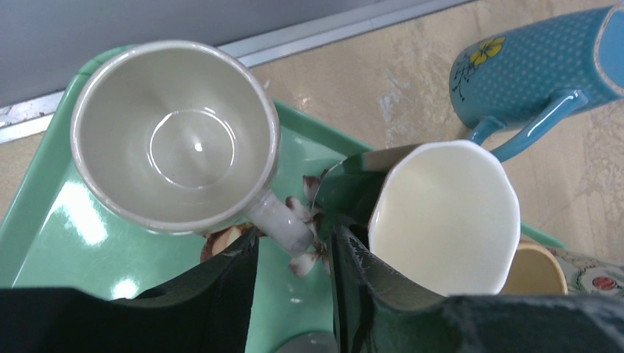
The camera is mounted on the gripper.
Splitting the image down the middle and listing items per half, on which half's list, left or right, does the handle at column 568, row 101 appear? Right
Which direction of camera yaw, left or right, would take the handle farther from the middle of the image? Left
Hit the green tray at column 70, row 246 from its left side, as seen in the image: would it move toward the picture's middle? Yes
